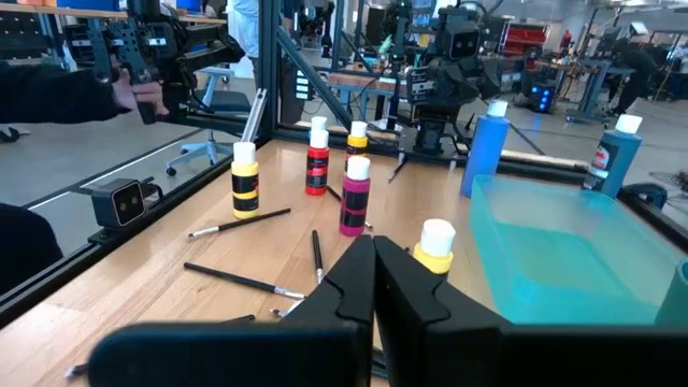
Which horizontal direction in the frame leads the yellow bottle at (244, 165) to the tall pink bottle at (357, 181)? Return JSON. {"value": "right"}
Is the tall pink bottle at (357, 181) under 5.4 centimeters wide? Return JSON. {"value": true}
